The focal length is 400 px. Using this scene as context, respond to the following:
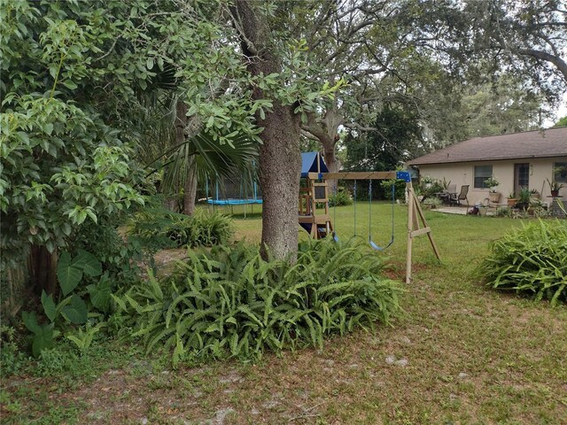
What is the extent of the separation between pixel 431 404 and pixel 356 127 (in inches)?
781

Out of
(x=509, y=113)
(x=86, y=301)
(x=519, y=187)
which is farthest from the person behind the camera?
(x=509, y=113)

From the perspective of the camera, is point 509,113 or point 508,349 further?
point 509,113

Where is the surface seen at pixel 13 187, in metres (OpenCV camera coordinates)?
(-1.60, -0.15, 2.39)

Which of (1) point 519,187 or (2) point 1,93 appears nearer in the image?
(2) point 1,93

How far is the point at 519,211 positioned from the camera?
13648mm

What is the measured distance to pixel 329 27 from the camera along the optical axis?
34.7ft

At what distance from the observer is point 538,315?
4.27 m

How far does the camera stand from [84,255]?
3.72 metres

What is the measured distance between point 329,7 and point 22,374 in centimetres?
924

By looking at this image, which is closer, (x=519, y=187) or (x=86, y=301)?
(x=86, y=301)

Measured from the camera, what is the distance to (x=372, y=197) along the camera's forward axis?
22.9 metres

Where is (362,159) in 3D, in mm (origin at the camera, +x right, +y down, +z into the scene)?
(4787, -3182, 24344)

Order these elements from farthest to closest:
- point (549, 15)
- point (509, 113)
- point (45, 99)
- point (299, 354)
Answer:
point (509, 113), point (549, 15), point (299, 354), point (45, 99)

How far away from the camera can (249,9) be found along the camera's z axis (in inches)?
159

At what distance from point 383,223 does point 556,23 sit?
6.88 m

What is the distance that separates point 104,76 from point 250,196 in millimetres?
2481

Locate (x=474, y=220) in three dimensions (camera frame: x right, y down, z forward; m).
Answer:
(5.95, 0.23, 12.57)

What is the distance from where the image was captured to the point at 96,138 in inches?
118

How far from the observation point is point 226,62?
3082 mm

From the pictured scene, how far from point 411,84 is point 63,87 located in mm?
11744

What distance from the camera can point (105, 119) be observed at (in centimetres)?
342

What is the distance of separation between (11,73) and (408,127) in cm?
2276
